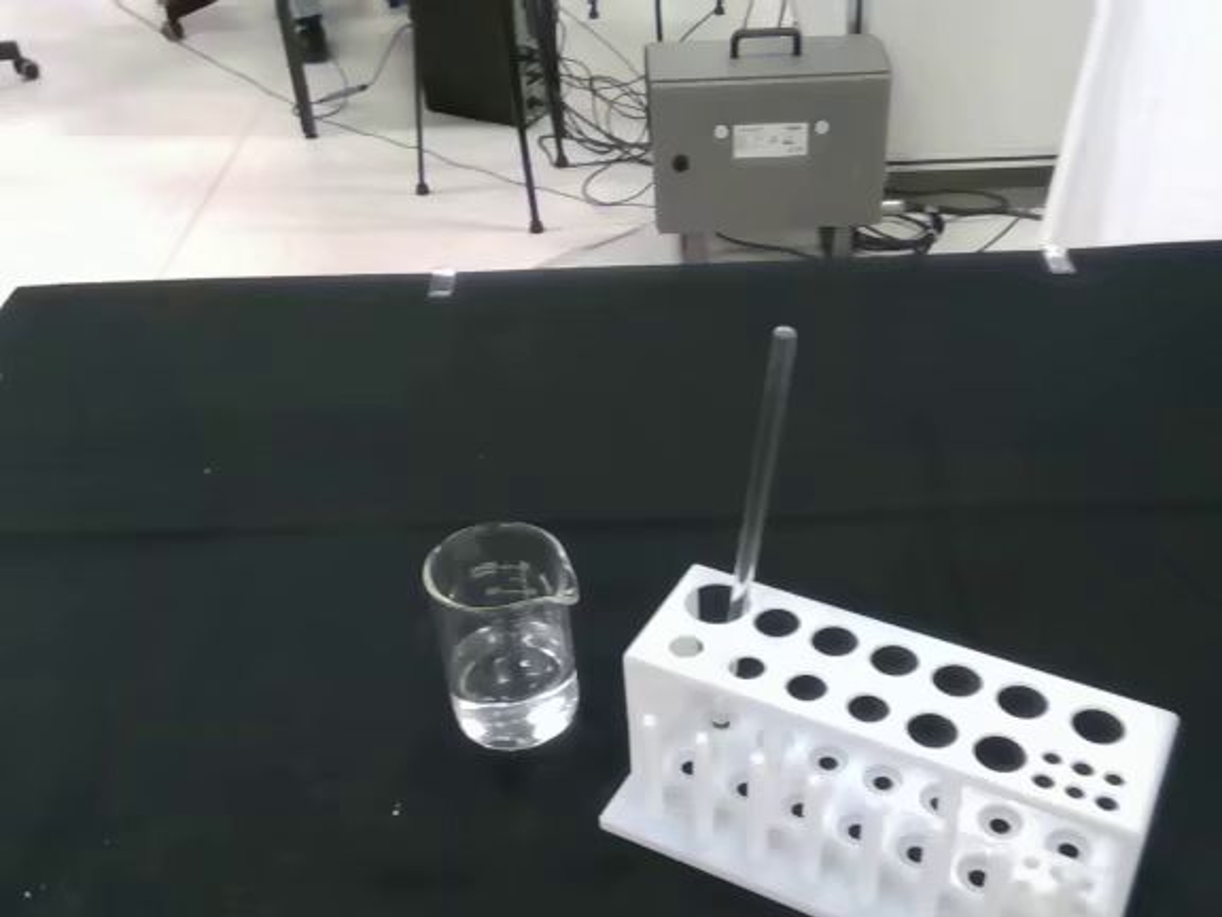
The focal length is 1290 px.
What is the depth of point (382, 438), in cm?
88.2
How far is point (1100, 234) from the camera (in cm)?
144.8
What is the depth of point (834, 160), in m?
2.539
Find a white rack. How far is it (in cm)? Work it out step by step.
Position in the image: (894, 797)
Opposite edges: (626, 713), (1136, 872)
Span in the image = √((1136 - 626)² + (872 - 713)²) = 534 px
Real span ≈ 23.1 cm
Depth = focal length · real span / span in the image = 1290 · 23.1 / 534 = 55.8 cm
